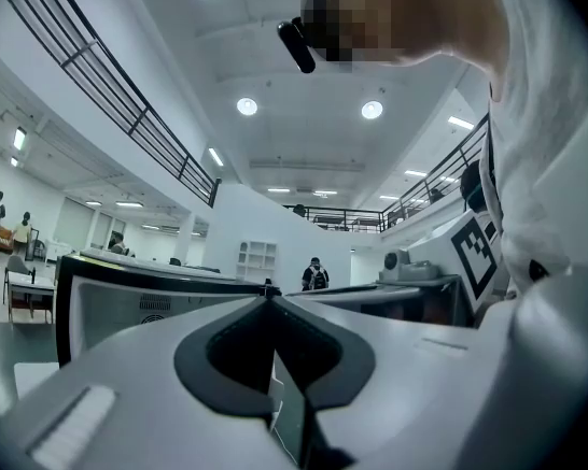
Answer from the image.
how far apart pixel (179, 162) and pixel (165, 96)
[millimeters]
1526 millimeters
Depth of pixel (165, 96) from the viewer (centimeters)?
198.7 centimeters
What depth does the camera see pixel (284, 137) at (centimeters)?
519.0 centimeters
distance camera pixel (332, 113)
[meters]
4.191 meters
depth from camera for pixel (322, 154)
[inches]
235.7 inches
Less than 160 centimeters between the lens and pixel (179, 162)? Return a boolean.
False
